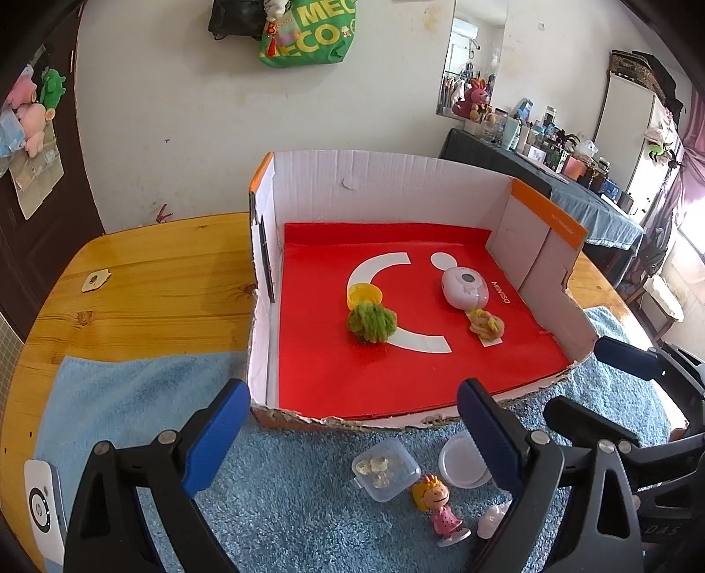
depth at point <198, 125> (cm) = 81.9
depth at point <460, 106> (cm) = 97.5
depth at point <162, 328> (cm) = 20.7
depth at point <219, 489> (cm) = 12.4
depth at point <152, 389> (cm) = 15.7
